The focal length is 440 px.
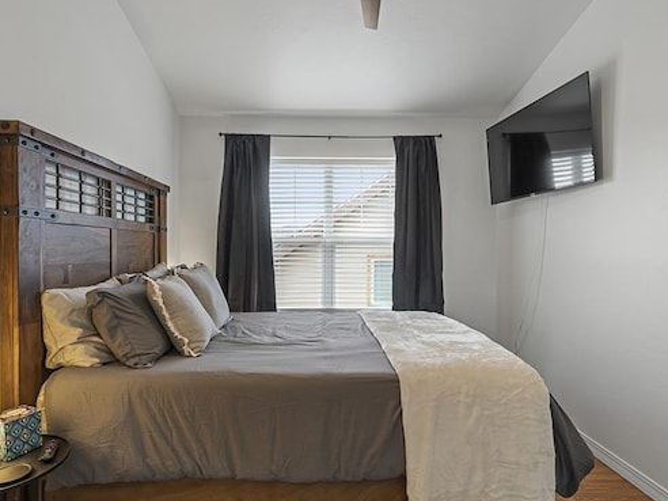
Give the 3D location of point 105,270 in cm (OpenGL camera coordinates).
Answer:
(-126, -11, -237)

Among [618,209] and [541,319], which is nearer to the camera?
[618,209]

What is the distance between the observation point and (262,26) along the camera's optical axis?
2.89 metres

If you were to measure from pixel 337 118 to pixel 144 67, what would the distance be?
167 cm

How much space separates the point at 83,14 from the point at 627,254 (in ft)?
10.4

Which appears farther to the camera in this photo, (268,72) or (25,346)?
(268,72)

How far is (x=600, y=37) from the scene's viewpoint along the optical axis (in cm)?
265

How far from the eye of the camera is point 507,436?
166 centimetres

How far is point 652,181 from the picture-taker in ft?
7.32

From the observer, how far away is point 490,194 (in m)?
3.94

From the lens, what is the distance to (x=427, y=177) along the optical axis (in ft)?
13.1

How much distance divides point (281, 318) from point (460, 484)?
1.60 meters

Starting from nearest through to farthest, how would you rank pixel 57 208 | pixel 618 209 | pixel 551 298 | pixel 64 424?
pixel 64 424 < pixel 57 208 < pixel 618 209 < pixel 551 298

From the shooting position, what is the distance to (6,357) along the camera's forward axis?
63.1 inches

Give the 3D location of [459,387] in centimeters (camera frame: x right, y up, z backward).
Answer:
(48, -52, -167)

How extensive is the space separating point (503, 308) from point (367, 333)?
2.04 m

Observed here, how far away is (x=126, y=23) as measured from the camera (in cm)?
278

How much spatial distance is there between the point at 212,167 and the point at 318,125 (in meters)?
1.04

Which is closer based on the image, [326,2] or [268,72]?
[326,2]

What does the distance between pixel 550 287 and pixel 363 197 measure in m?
1.77

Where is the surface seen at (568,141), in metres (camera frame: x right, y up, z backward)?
(1.45, 0.67, -2.74)

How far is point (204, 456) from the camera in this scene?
5.30ft

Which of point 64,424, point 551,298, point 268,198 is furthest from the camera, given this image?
point 268,198
